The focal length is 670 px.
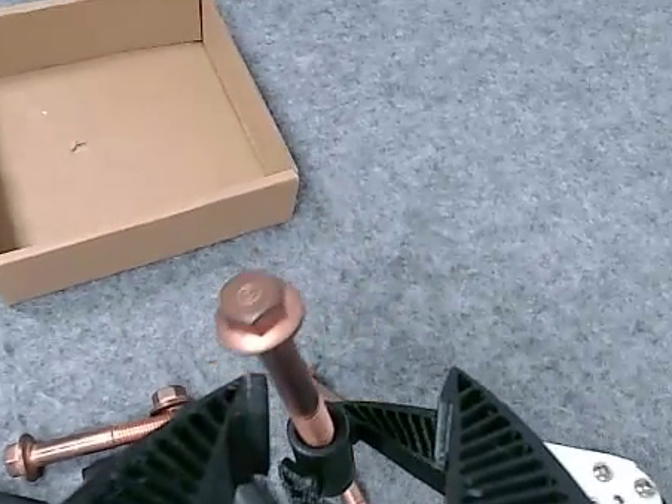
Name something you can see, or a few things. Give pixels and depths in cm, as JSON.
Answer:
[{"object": "loose bolt", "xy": [82, 446], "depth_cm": 29.6}, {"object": "box", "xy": [136, 238], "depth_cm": 32.7}]

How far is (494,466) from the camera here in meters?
0.102

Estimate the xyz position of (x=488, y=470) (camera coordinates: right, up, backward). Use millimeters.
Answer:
(23, -32, -101)

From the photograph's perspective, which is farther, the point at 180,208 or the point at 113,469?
the point at 180,208

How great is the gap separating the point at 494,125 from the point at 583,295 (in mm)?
124

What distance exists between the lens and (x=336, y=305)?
357 mm

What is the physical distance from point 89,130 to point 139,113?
31 millimetres

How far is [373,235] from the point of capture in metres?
0.384

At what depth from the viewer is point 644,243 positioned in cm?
39.7

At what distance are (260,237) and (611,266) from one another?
0.196 meters

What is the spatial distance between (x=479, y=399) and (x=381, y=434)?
0.104 metres

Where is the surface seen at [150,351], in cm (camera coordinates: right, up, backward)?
(-9.3, -5.0, -33.4)

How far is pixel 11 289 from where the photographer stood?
0.321 meters

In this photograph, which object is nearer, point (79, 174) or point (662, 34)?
point (79, 174)

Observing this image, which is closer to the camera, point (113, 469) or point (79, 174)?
point (113, 469)

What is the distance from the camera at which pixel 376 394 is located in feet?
1.090

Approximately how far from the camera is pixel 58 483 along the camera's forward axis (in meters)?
0.296

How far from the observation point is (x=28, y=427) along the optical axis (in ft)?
1.011
